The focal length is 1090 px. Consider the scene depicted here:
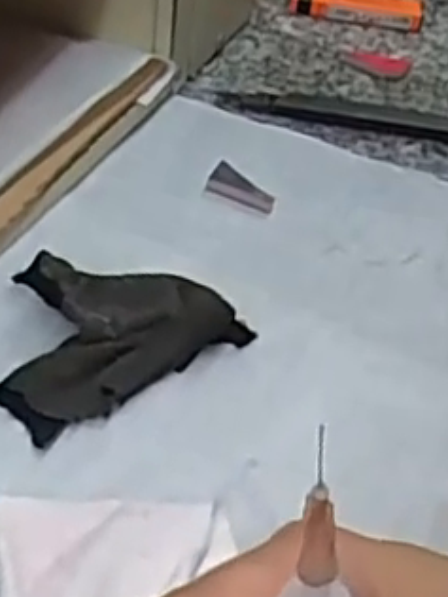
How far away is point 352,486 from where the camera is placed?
388 mm

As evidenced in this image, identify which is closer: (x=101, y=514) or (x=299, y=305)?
(x=101, y=514)

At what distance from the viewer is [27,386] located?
39.4 centimetres

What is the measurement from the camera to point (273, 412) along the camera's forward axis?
0.40 meters

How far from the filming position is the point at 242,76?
1.950 ft

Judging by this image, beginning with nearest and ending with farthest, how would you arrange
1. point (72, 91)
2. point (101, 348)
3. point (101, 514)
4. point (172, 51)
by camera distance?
point (101, 514) → point (101, 348) → point (72, 91) → point (172, 51)

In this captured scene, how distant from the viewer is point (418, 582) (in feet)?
0.74

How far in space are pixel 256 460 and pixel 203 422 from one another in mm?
24

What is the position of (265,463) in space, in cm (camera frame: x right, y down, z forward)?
(1.4, 5.7, 38.7)

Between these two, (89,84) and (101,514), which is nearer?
(101,514)

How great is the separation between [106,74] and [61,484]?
21.7cm

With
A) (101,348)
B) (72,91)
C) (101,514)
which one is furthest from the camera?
(72,91)

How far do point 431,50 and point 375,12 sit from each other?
0.148ft

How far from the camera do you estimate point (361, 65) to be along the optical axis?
0.63 m

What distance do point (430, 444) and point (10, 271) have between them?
178 mm

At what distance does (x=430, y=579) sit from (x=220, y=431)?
0.17 metres

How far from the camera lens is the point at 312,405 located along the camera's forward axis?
41.1 centimetres

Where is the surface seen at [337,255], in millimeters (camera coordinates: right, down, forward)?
(50, -19, 486)

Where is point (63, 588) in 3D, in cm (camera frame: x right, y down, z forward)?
(-4.7, 8.5, 33.3)

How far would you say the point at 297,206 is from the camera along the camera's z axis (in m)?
0.51

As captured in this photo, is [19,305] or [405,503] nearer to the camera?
[405,503]

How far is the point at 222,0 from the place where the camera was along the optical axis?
0.65m

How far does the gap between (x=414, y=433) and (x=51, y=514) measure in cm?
13.5
